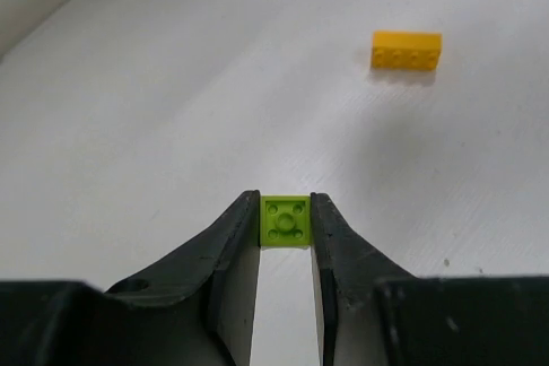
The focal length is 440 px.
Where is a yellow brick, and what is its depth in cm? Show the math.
Location: (397, 50)
Endpoints: (373, 49), (439, 52)
Apparent span = √((439 - 373)² + (52 - 49)²) = 66 px
Physical span ≈ 6.1 cm
Distance = focal length · physical span / apparent span = 440 · 6.1 / 66 = 40.7 cm
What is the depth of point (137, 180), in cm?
41.1
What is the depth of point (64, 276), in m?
0.38
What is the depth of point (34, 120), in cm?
45.1
